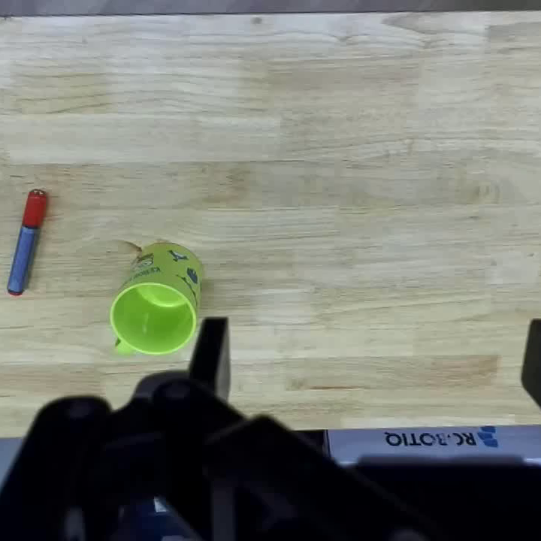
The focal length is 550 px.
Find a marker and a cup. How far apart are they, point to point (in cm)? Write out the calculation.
Marker: at (35, 209), depth ≈ 57.7 cm
Cup: at (155, 305), depth ≈ 62.8 cm
Offset in the image plane ≈ 15.4 cm
Depth offset = 62.8 - 57.7 = 5.1 cm
Straight-line distance = sqrt(offset in the image plane^2 + depth offset^2) = sqrt(15.4^2 + 5.1^2) = 16.2 cm
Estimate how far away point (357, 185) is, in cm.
59.0
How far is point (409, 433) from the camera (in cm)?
102.0
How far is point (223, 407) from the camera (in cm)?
11.1
